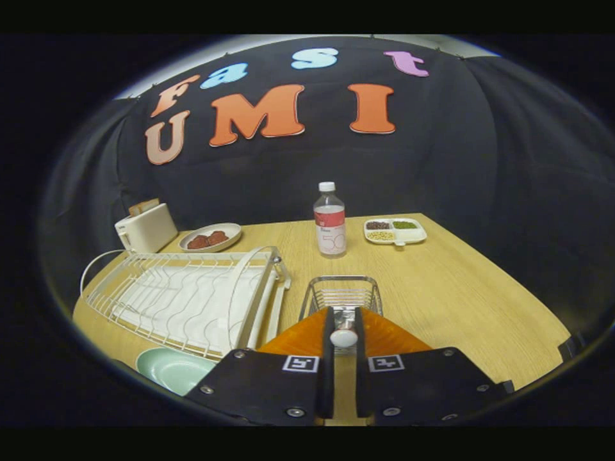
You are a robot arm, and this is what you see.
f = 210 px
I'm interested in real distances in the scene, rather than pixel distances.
The direct distance between the point at (321,238) and the point at (472,275) works out to 31.6cm.
The distance of the point at (335,267) from the point at (255,113) is about 57.7cm.
From the viewpoint of this photo, the point at (472,275) is 30.2cm away.
Relative to the point at (265,256), the point at (252,93) is further back by 17.5cm.
